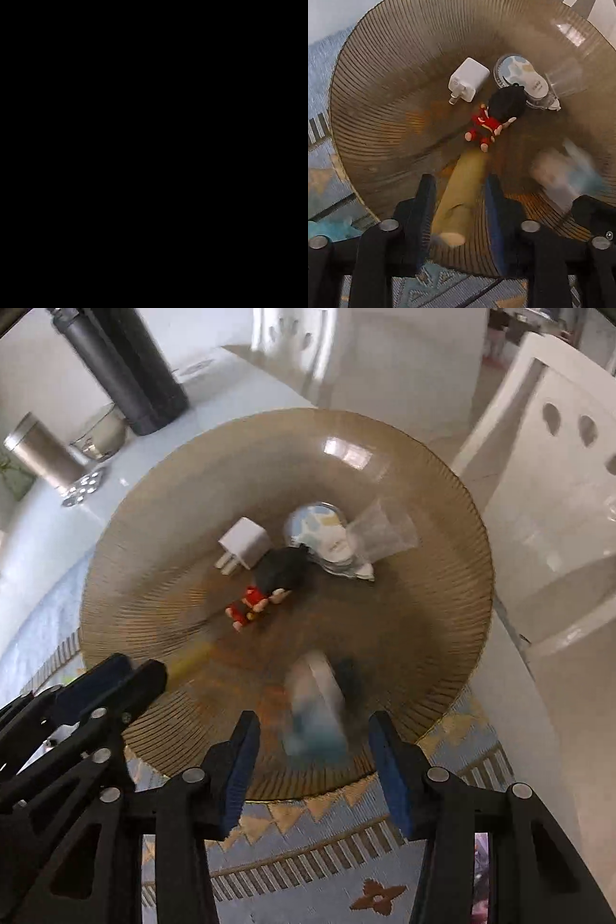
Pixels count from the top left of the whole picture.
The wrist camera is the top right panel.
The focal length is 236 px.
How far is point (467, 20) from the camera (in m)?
0.237
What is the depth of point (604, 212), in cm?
9.8
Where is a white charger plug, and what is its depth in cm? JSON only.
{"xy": [467, 80], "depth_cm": 20.9}
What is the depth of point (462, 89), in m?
0.213
